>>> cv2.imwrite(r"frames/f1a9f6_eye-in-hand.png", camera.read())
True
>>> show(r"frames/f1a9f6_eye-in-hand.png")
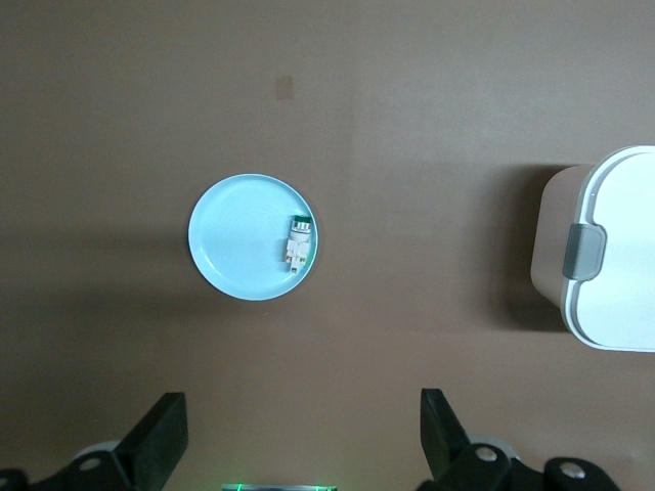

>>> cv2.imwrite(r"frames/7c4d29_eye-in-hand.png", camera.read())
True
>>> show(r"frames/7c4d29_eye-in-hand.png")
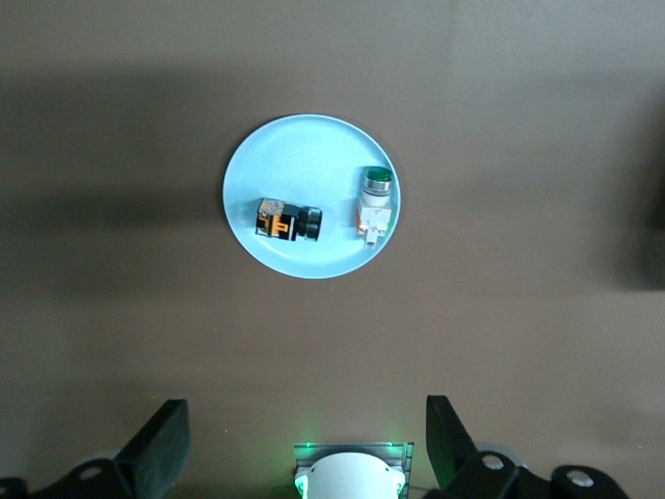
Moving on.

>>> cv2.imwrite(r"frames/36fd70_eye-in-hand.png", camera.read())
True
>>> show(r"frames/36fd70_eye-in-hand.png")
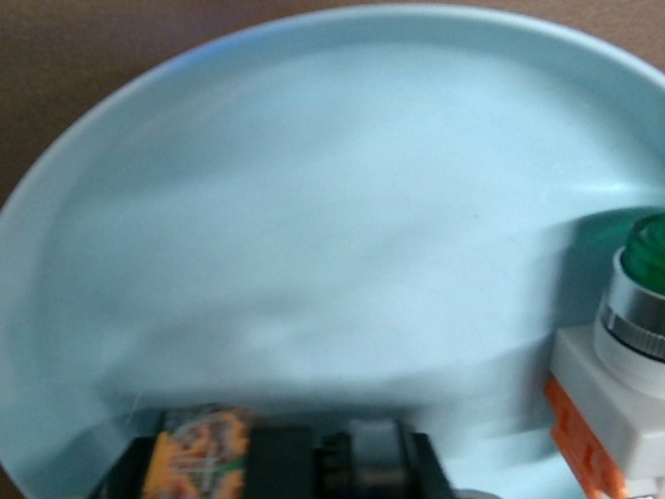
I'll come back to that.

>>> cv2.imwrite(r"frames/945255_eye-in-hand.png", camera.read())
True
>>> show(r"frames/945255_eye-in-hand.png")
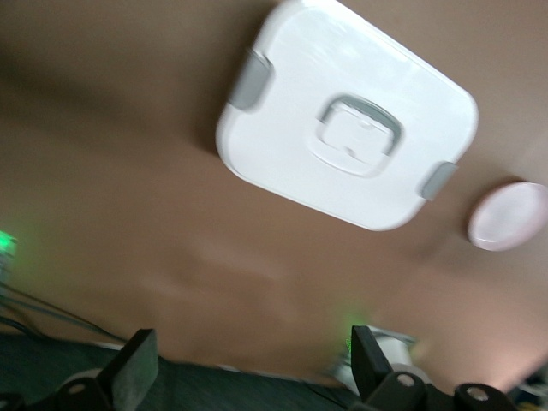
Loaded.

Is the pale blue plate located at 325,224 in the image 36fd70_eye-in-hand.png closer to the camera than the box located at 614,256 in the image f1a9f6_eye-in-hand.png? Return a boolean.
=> True
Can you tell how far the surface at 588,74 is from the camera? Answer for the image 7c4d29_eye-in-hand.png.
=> 15 inches.
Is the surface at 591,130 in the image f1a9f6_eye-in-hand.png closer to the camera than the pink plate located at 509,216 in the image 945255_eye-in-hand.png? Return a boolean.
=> True
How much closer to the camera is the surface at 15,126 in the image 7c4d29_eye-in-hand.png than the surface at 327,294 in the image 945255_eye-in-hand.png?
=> 17 inches.
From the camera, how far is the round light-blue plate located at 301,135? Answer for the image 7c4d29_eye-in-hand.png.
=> 16 inches.
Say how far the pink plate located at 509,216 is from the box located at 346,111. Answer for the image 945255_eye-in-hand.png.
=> 23 inches.
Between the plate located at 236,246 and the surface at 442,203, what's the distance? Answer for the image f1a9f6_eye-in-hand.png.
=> 12 inches.
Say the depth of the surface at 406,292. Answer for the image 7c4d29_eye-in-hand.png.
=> 20 inches.
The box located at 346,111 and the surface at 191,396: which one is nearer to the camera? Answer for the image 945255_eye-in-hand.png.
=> The box located at 346,111.
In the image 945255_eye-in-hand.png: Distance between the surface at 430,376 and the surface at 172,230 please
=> 40 inches.
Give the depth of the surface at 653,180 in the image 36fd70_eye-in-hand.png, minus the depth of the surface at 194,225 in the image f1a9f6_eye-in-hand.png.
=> -18 inches.
